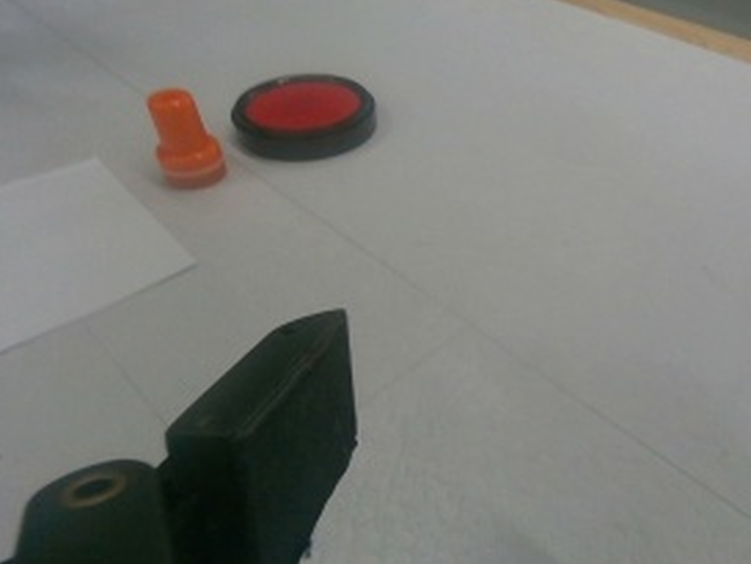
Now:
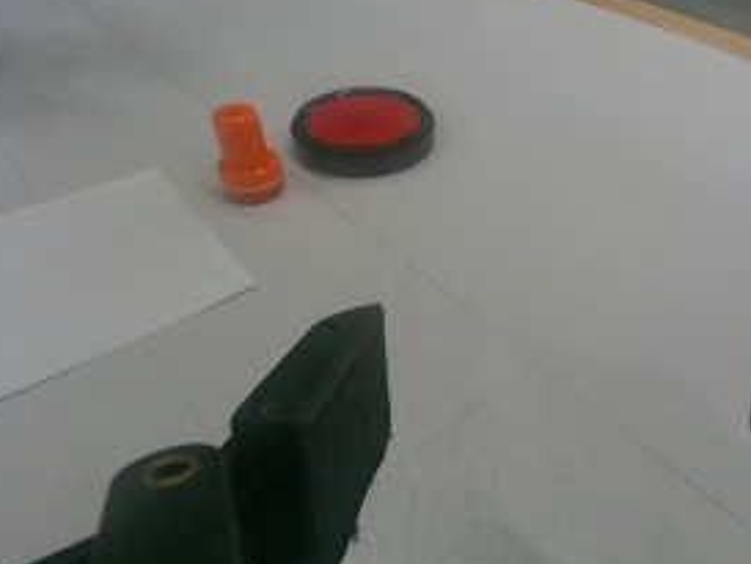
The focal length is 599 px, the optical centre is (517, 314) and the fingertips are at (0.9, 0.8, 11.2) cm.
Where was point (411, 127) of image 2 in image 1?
[352, 111]
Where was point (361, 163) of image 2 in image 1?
[302, 147]
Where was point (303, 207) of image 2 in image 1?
[245, 190]
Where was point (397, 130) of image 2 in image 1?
[338, 114]
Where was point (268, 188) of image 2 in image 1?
[208, 172]
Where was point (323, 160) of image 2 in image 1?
[263, 145]
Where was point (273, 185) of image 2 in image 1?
[214, 170]
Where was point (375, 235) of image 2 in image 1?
[317, 214]
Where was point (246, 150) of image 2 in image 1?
[184, 135]
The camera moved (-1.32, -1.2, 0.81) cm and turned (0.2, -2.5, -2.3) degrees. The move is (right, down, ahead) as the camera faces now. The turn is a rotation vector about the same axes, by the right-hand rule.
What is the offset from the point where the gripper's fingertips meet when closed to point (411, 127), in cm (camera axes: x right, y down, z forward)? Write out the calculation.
In image 1: (352, 111)
Lens distortion: small
Without the rotation = (352, 111) rotated by (-0.2, 2.5, 2.3) degrees = (388, 110)
Parallax in x = 388 - 411 = -23 px
Pixels from centre = 388 - 517 = -129 px
Depth = (focal length * move right - pixels from centre * move ahead) / parallax = (599 * (-1.32) - (-129) * 0.81) / (-23) = (-790.68 - (-104.49)) / (-23) = -686.19 / (-23) = 29.8 cm
Right of the camera = (x - centre x) * depth / focal length = (411 - 517) * 29.8 / 599 = -5.3 cm
Down from the camera = (y - centre y) * depth / focal length = (127 - 314) * 29.8 / 599 = -9.3 cm
Offset = (right, down, depth) - fingertips = (-5.3, -9.3, 29.8) - (0.9, 0.8, 11.2) = (-6.2, -10.1, 18.6) cm
Is that point where the fingertips would close? no
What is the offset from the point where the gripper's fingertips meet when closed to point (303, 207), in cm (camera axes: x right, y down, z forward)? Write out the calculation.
In image 1: (245, 190)
Lens distortion: small
Without the rotation = (245, 190) rotated by (-0.2, 2.5, 2.3) degrees = (281, 184)
Parallax in y = 184 - 207 = -23 px
Pixels from centre = 184 - 314 = -130 px
Depth = (focal length * move down - pixels from centre * move ahead) / parallax = (599 * (-1.2) - (-130) * 0.81) / (-23) = (-718.8 - (-105.3)) / (-23) = -613.5 / (-23) = 26.7 cm
Right of the camera = (x - centre x) * depth / focal length = (303 - 517) * 26.7 / 599 = -9.5 cm
Down from the camera = (y - centre y) * depth / focal length = (207 - 314) * 26.7 / 599 = -4.8 cm
Offset = (right, down, depth) - fingertips = (-9.5, -4.8, 26.7) - (0.9, 0.8, 11.2) = (-10.4, -5.6, 15.5) cm
Is that point where the fingertips would close? no
